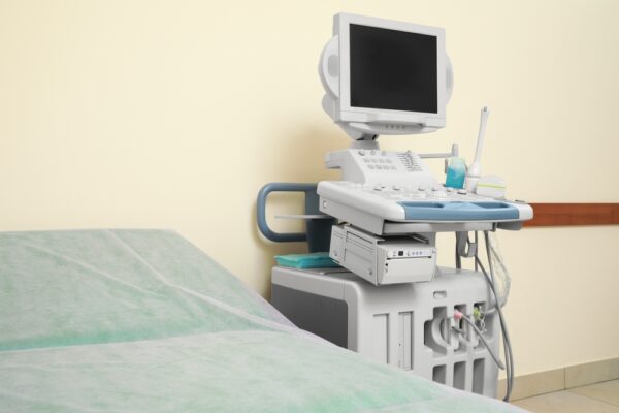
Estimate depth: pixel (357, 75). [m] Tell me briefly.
Depth: 3.2 meters.
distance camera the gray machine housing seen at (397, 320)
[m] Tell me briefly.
About 3.0 meters from the camera.
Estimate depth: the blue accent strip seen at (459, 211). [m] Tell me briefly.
About 2.9 meters from the camera.
